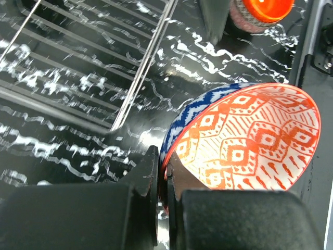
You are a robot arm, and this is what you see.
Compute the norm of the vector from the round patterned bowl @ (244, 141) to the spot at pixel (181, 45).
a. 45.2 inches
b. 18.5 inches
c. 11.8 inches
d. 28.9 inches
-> c.
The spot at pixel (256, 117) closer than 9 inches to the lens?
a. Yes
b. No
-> a.
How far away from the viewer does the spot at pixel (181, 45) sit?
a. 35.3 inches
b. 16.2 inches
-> b.
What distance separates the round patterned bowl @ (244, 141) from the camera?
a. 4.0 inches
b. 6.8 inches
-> b.
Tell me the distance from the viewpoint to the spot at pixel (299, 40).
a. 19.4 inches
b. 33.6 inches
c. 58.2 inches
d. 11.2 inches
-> a.
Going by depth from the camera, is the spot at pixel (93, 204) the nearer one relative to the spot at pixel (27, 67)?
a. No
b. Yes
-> b.
